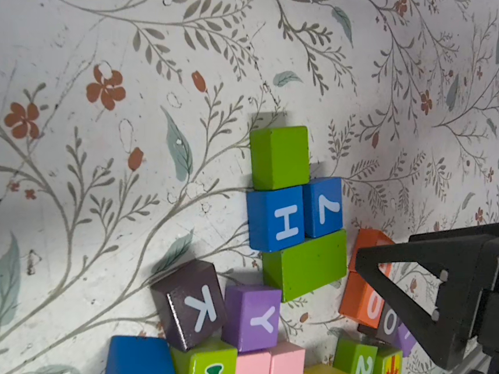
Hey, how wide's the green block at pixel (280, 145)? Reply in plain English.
The real-world width of the green block at pixel (280, 145) is close to 0.034 m.
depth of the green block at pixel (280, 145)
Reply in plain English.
From the lens, the green block at pixel (280, 145) is about 0.210 m away.
